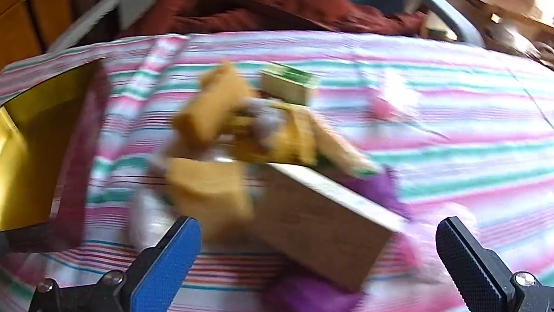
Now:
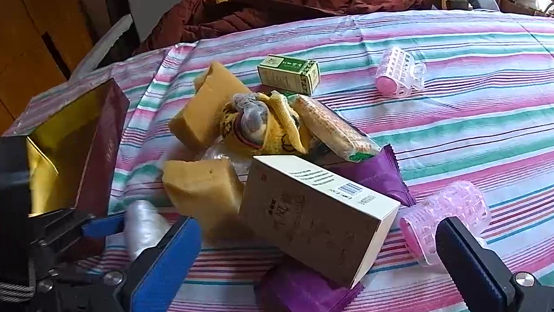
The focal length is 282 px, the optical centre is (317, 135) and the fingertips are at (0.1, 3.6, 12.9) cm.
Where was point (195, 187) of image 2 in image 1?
[209, 189]
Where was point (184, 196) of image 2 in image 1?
[194, 197]
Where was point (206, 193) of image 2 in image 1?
[220, 196]
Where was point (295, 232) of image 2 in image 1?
[308, 240]
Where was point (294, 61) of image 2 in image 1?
[297, 72]
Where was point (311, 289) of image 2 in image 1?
[317, 295]
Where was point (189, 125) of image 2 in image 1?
[194, 122]
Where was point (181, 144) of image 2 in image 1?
[179, 140]
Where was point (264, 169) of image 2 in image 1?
[280, 177]
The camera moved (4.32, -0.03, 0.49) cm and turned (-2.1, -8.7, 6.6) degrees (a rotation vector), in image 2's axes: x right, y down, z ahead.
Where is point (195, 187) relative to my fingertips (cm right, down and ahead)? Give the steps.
Match in image 1: (209, 189)
Lens distortion: small
Without the rotation = (209, 189) rotated by (2.1, 8.7, -6.6) degrees = (262, 185)
Shift in x = 262 − 195 = 67 px
Pixels from centre = 262 − 317 = -55 px
Depth = (focal length × move right − pixels from centre × move ahead) / shift = (282 × 4.32 − (-55) × 0.49) / 67 = (1218.24 − (-26.95)) / 67 = 1245.19 / 67 = 18.6 cm
Right of the camera ≈ -8.8 cm
Down from the camera ≈ 3.8 cm
Offset = (right, down, depth) − fingertips = (-8.8, 3.8, 18.6) − (0.1, 3.6, 12.9) = (-8.9, 0.2, 5.7) cm
Between the fingers? no
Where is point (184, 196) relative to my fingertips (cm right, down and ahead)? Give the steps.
Match in image 1: (194, 197)
Lens distortion: large, but it has little effect on this depth
Without the rotation = (194, 197) rotated by (2.1, 8.7, -6.6) degrees = (250, 194)
Shift in x = 250 − 184 = 66 px
Pixels from centre = 250 − 317 = -67 px
Depth = (focal length × move right − pixels from centre × move ahead) / shift = (282 × 4.32 − (-67) × 0.49) / 66 = (1218.24 − (-32.83)) / 66 = 1251.07 / 66 = 19.0 cm
Right of the camera ≈ -10.0 cm
Down from the camera ≈ 4.5 cm
Offset = (right, down, depth) − fingertips = (-10.0, 4.5, 19.0) − (0.1, 3.6, 12.9) = (-10.1, 0.9, 6.1) cm
Between the fingers? no
